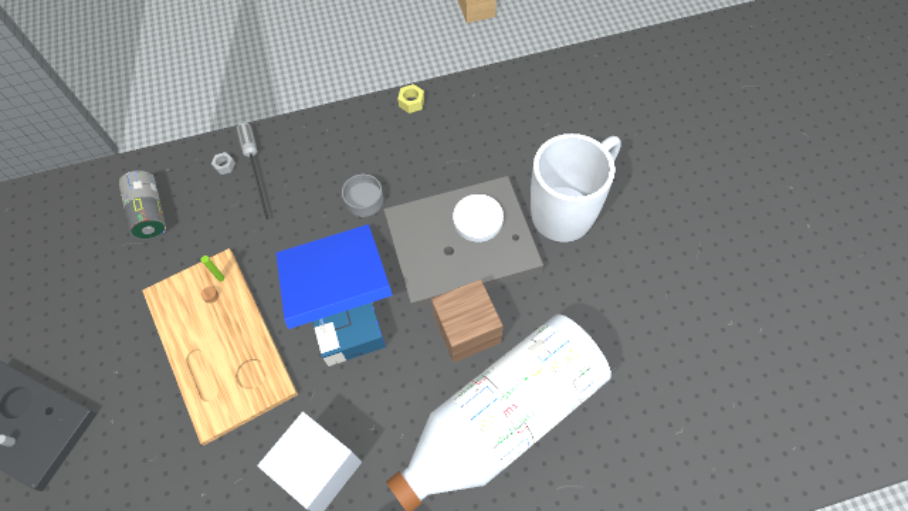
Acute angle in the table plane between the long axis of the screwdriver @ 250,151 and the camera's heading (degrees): 16
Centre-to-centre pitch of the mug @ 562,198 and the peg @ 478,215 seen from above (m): 0.085
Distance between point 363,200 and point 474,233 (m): 0.124
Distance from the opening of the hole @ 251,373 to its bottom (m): 0.004
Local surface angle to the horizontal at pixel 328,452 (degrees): 0
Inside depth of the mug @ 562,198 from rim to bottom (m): 0.077
